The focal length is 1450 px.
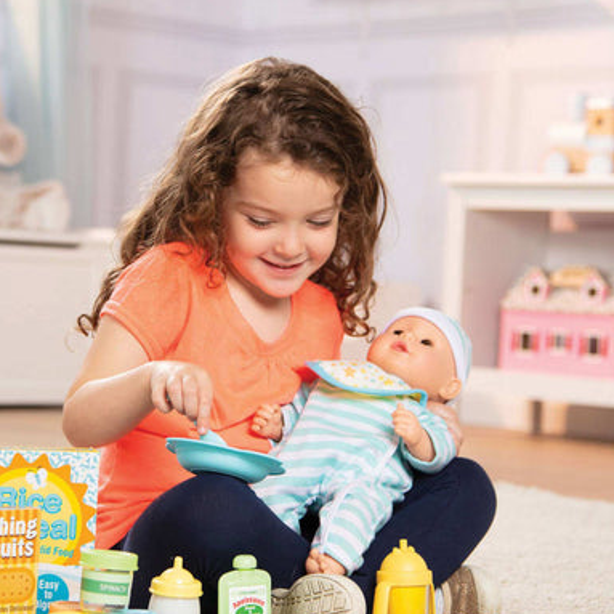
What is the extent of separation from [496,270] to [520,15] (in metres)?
0.73

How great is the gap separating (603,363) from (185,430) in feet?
7.39

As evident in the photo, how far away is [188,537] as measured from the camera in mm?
1221

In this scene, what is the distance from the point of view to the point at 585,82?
3800 millimetres

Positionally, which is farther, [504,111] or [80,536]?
[504,111]

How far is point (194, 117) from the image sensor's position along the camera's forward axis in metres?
1.40

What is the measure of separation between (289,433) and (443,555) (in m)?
0.18

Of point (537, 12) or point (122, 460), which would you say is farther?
point (537, 12)

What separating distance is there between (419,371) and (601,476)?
1545 millimetres

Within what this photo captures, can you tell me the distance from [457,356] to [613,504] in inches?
40.7

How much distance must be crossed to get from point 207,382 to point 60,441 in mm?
1844

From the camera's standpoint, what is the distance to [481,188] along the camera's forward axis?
3.62 metres

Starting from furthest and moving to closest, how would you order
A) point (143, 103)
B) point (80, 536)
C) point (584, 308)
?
1. point (143, 103)
2. point (584, 308)
3. point (80, 536)

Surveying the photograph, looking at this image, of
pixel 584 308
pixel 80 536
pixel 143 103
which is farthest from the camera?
pixel 143 103

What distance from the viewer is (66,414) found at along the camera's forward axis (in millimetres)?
1277

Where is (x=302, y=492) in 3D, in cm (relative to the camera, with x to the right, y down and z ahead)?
(0, 17, 133)

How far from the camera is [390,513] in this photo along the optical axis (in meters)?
1.36

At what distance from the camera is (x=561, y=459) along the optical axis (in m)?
3.15

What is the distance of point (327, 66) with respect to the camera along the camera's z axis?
4.37 m

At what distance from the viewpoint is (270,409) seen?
1.37m

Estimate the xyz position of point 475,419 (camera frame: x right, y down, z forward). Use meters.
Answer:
(0.46, 0.31, 4.01)

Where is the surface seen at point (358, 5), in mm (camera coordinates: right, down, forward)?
(152, -894, 4291)

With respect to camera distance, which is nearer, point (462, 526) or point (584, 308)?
point (462, 526)
